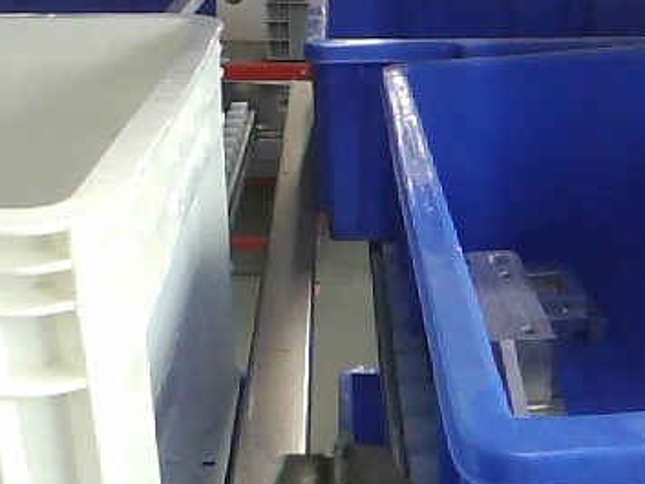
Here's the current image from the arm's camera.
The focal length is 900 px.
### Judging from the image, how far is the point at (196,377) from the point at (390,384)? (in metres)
0.148 m

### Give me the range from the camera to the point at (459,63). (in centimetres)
67.8 cm

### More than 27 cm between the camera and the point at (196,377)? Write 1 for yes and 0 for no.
1

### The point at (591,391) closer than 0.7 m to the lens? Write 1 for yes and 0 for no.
1

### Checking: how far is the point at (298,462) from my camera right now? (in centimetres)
11.9 cm

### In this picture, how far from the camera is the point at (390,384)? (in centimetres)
57.9 cm

